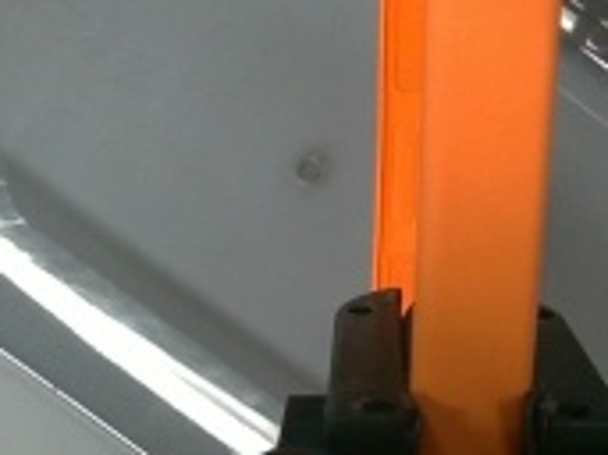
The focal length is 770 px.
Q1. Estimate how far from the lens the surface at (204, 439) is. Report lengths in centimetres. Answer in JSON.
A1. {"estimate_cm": 18.9}

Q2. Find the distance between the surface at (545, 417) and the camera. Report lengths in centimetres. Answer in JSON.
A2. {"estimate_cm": 7.1}

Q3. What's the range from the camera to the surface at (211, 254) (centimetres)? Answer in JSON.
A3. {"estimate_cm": 18.7}

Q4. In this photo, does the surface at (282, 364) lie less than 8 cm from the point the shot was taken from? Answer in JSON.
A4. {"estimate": false}

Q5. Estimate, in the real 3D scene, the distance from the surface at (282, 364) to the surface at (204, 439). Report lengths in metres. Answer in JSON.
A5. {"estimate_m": 0.028}

